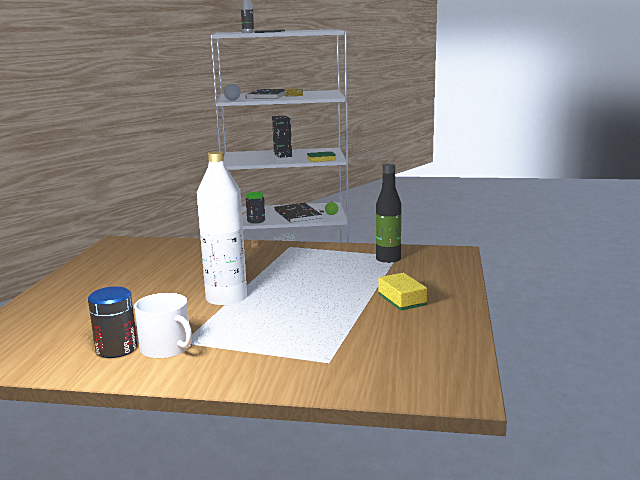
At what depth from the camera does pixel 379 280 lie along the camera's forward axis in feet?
4.722

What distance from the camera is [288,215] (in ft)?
9.726

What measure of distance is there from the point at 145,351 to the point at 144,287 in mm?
336

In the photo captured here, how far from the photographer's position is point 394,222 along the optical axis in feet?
5.262

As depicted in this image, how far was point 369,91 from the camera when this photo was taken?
555.1 cm

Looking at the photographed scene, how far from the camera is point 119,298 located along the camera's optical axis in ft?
3.900

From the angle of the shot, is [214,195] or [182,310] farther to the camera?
[214,195]

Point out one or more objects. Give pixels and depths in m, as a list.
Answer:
- can (112, 321): 1.189 m
- bottle (221, 234): 1.373 m

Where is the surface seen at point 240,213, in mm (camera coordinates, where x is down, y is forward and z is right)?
(-54, 1394, -162)

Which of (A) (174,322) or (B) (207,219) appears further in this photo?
(B) (207,219)

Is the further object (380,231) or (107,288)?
(380,231)

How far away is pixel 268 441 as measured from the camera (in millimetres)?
2326

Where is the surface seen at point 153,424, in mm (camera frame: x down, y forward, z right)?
(658, 2441, -594)

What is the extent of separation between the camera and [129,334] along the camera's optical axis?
121.6 centimetres

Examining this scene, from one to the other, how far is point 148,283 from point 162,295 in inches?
11.77

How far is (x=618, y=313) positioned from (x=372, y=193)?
2.539 m

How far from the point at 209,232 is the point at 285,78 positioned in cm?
360.0

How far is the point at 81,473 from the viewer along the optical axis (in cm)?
218.9
